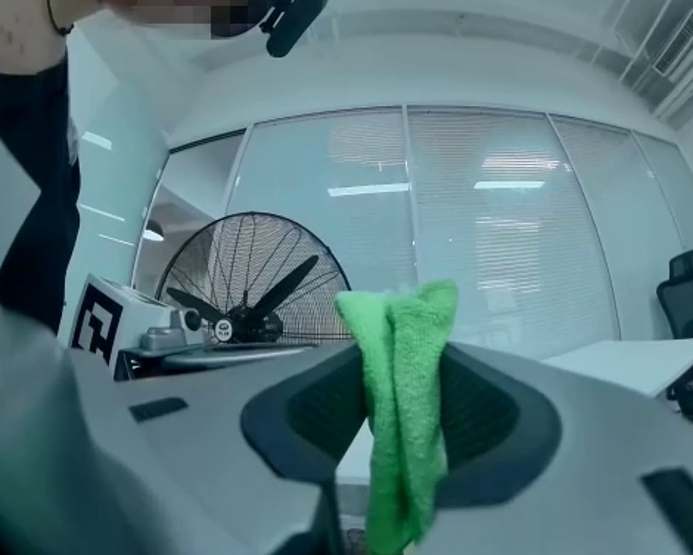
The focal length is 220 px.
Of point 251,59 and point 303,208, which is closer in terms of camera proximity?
point 303,208

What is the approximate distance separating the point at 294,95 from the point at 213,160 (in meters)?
0.766

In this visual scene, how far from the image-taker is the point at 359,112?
1.173 m

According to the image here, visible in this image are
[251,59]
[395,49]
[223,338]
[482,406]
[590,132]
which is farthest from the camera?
[251,59]

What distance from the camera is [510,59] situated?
3.151 feet

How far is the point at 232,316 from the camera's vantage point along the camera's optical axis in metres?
0.692

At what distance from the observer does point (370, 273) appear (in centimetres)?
100.7

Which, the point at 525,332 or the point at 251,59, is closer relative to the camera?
the point at 525,332

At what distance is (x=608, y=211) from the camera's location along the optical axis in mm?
700

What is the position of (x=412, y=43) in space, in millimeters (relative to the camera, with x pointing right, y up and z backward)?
(435, 1965, -1200)

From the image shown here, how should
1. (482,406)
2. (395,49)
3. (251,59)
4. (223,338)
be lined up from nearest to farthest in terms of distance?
1. (482,406)
2. (223,338)
3. (395,49)
4. (251,59)

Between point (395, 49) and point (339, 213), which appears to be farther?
point (395, 49)

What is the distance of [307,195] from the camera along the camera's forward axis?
1.146 metres

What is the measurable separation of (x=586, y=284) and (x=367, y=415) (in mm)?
1327

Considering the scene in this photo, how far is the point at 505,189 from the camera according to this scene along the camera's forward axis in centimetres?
90.1

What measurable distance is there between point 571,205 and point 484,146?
0.622 metres

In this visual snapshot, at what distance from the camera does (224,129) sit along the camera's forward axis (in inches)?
56.14

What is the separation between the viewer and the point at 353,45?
133.2cm

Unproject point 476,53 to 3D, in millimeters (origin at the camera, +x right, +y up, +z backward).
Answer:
(978, 1831, -1044)

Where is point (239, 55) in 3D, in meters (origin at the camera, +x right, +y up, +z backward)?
(-1.270, 2.130, -1.584)

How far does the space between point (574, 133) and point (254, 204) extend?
2.161 m

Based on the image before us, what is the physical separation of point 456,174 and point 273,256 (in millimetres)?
955

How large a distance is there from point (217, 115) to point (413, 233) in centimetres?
185.3
